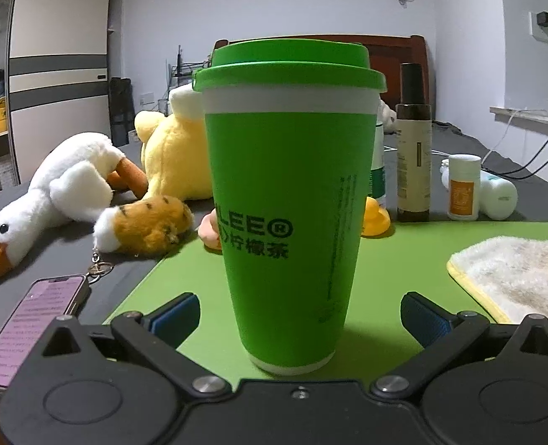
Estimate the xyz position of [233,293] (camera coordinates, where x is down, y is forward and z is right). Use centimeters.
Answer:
(3.6, 15.4, -2.1)

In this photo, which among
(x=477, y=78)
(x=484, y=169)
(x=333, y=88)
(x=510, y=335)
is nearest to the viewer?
(x=510, y=335)

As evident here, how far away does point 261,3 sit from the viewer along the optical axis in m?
1.832

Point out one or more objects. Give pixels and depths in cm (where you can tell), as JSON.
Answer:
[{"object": "tall green cup", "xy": [291, 199], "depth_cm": 11.6}, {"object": "green mat", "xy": [400, 266], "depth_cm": 26.6}, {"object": "phone", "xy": [32, 329]}]

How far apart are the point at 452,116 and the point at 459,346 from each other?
5.507ft

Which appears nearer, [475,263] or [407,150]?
[475,263]

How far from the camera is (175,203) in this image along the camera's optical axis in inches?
13.03

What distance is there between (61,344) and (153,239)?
223 millimetres

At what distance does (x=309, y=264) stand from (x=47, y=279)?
0.867 ft

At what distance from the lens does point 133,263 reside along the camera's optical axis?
0.941ft

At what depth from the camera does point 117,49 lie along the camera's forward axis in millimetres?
2218

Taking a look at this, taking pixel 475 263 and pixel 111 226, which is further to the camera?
pixel 111 226

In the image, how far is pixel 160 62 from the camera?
2203 mm

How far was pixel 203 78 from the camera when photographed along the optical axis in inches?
4.28

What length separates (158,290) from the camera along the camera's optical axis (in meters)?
0.245

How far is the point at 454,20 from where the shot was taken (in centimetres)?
116.1

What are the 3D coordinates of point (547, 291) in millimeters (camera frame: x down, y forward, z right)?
(52, 156, 197)

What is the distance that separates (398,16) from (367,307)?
7.028ft
